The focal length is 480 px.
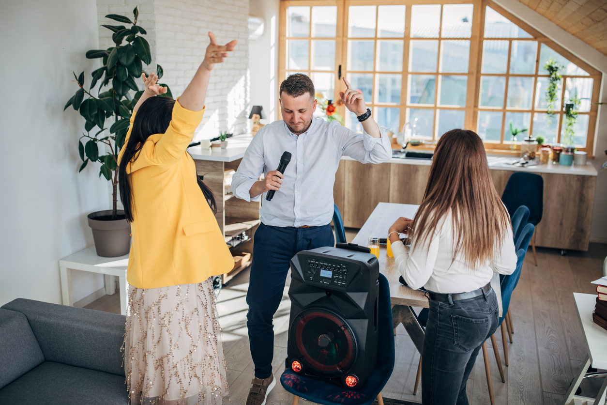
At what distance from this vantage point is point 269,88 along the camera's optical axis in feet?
19.4

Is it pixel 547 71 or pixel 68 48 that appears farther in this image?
pixel 547 71

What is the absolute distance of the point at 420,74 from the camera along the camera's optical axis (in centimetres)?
560

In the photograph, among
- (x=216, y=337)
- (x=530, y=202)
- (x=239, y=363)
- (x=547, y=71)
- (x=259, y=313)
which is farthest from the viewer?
(x=547, y=71)

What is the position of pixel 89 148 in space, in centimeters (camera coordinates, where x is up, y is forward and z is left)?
(37, 323, 145)

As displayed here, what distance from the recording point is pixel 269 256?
2408 millimetres

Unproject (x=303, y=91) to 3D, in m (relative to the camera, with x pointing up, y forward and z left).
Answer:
(0.51, 2.17, 0.00)

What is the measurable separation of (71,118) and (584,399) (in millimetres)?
3497

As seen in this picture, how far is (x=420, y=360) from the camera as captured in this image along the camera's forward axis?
2.68 m

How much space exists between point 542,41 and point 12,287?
17.7 feet

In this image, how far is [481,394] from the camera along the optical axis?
264 centimetres

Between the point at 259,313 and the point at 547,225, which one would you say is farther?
the point at 547,225

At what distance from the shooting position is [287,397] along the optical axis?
260 cm

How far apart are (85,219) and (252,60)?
3.13 m

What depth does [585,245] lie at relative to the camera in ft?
15.6

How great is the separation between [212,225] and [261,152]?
59cm

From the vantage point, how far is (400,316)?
2.40m

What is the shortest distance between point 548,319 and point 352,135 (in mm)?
2256

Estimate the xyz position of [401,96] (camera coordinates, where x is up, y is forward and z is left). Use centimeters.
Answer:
(128, 571, -117)

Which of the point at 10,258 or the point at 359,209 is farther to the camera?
the point at 359,209

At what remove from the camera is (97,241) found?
11.0 feet

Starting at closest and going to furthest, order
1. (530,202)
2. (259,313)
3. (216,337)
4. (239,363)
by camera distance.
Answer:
(216,337)
(259,313)
(239,363)
(530,202)

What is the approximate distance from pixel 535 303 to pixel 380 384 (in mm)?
2433
